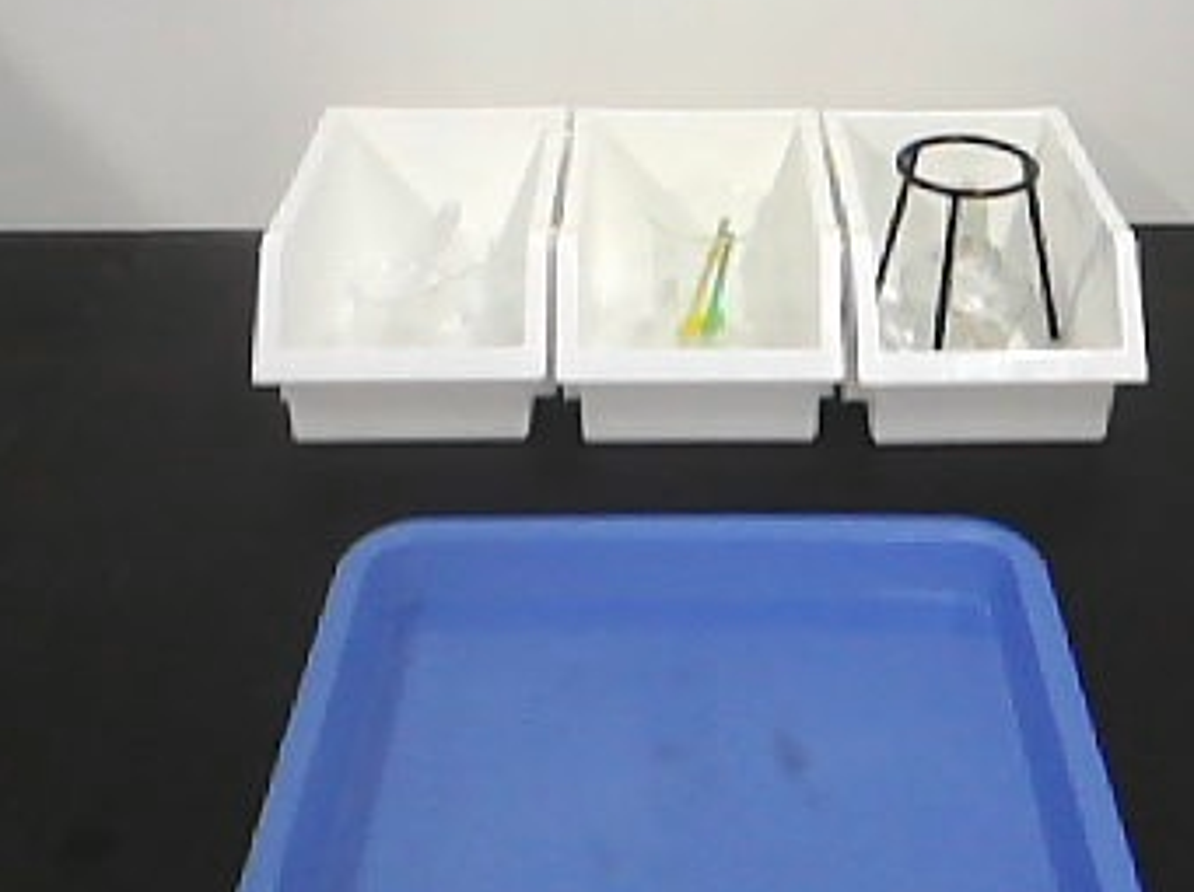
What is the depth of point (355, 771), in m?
0.73
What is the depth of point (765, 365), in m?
0.95
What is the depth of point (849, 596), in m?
0.85
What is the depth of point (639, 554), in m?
0.85
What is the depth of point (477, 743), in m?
0.75
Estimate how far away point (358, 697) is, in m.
0.76
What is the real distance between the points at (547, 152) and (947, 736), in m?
0.49
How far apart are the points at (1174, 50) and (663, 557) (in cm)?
53.4
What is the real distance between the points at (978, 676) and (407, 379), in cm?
34.9
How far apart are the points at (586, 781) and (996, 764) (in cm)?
17.4
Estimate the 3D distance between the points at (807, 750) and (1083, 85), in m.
0.57
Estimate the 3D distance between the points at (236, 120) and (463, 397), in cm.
32.7
